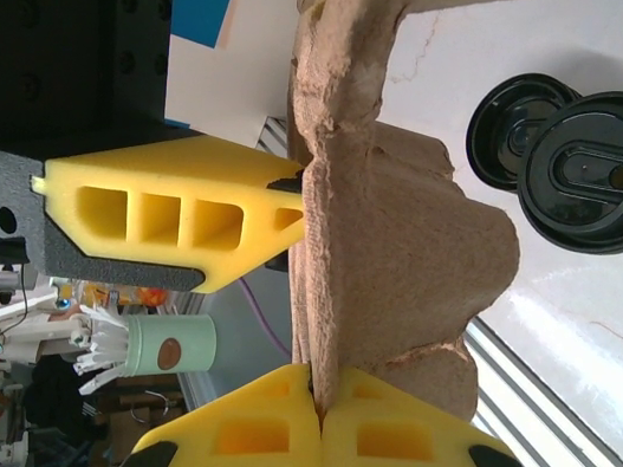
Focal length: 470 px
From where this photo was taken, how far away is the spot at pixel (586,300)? About 35 cm from the camera.
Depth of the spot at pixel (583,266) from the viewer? 35 cm, roughly.
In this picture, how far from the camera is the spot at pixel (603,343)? Approximately 34 cm.
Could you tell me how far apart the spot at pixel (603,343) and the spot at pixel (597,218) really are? Looks like 15 cm.
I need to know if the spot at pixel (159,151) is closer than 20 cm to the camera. yes
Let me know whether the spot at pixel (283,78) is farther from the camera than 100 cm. no
